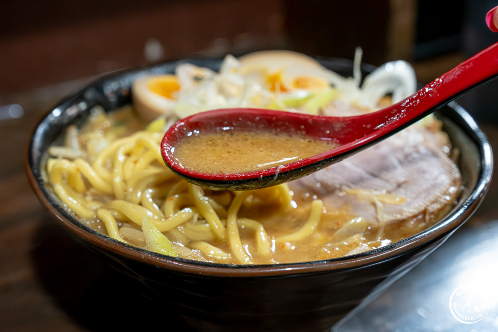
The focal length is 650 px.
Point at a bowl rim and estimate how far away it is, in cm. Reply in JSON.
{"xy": [251, 270], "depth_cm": 22.1}
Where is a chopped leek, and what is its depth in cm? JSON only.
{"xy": [157, 239], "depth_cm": 25.1}
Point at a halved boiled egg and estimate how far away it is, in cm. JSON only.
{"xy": [285, 71], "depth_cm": 38.2}
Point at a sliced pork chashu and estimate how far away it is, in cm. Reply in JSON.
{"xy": [392, 178], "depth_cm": 29.2}
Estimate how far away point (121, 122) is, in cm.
36.9
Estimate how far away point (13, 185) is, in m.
0.377
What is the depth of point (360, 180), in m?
0.292
